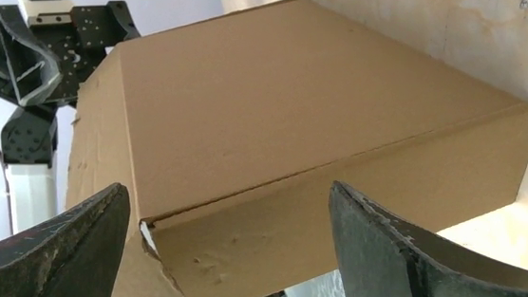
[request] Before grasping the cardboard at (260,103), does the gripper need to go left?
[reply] No
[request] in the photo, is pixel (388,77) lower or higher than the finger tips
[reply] Higher
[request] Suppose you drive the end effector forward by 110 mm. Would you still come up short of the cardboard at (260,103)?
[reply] No
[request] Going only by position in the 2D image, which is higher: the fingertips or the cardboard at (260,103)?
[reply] The cardboard at (260,103)
